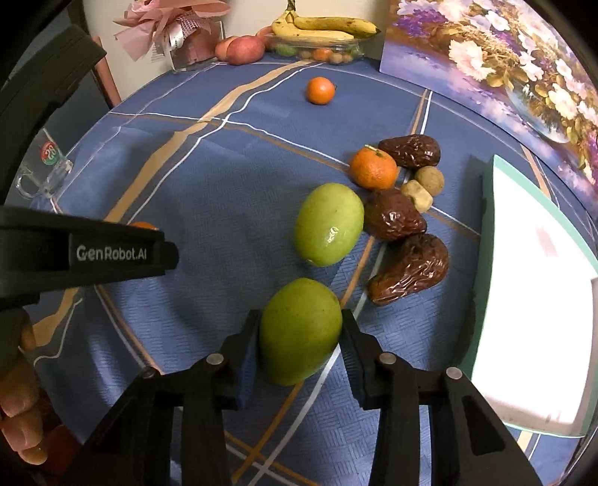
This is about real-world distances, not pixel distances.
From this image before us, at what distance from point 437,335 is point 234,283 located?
0.432 feet

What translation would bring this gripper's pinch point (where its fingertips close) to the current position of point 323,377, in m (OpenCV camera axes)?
(0.013, 0.029, -0.017)

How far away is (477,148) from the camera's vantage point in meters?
0.191

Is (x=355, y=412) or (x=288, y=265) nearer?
(x=355, y=412)

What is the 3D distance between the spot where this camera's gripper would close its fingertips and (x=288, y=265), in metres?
0.034

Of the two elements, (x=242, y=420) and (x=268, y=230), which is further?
(x=268, y=230)

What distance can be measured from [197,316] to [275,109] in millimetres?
225

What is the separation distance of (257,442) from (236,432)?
1.3 centimetres

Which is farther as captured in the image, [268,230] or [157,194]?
[157,194]

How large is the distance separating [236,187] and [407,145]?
5.68 inches

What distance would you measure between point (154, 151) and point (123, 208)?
0.079m

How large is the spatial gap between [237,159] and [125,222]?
11.9cm

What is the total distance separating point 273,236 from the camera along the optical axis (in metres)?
0.151

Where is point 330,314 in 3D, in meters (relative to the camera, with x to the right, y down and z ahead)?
(0.014, 0.026, 0.098)

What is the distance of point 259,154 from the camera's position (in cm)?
18.6

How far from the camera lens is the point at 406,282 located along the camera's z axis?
0.372ft

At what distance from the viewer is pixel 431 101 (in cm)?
23.9

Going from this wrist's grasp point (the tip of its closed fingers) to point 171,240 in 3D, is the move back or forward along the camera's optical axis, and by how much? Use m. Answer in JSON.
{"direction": "forward", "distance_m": 0.024}

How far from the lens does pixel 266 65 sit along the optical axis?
30.7cm

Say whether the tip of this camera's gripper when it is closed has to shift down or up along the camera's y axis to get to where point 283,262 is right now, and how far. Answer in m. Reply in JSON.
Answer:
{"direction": "up", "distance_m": 0.033}

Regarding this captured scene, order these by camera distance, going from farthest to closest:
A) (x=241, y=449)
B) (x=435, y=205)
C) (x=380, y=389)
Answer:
(x=435, y=205)
(x=241, y=449)
(x=380, y=389)

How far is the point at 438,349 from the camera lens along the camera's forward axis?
0.114 meters

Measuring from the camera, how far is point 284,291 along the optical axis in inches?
4.17

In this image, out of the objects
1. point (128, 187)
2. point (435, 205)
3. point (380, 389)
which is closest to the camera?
point (380, 389)

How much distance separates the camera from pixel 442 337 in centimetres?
11.7

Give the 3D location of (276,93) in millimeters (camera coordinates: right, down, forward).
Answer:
(-28, -208, 238)

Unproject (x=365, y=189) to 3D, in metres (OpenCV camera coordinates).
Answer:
(0.051, -0.050, 0.162)
